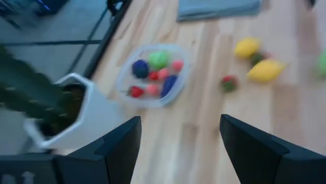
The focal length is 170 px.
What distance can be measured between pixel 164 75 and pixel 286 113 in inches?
10.34

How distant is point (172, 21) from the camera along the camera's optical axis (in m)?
0.53

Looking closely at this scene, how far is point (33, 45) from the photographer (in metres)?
2.55

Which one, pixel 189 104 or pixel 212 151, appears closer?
pixel 212 151

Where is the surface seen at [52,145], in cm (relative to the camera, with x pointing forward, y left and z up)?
(27.3, 18.8, -8.6)

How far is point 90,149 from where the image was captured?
0.06 metres

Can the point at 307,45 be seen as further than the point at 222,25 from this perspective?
No

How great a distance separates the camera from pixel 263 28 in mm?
416

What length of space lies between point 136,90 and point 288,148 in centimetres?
36.2

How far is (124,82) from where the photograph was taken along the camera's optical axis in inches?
16.99

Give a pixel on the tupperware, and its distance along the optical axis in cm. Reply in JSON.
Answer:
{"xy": [153, 74], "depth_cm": 41.7}

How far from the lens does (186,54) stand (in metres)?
0.45

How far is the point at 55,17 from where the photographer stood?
279.5 centimetres

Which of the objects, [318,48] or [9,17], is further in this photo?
[9,17]

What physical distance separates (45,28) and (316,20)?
3454 millimetres

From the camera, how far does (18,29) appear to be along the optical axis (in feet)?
9.86

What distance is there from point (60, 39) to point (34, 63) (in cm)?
48.9

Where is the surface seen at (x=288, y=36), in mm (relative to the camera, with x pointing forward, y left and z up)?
(384, -293, 135)
